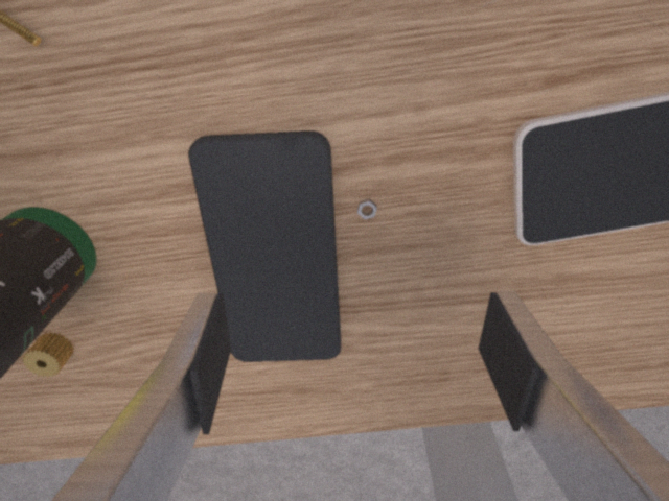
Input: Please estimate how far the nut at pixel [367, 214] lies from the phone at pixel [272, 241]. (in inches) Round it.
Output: 2
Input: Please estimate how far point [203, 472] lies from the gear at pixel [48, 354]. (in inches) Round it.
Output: 60
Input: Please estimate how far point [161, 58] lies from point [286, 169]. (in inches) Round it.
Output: 3
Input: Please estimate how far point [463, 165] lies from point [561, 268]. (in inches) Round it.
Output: 4
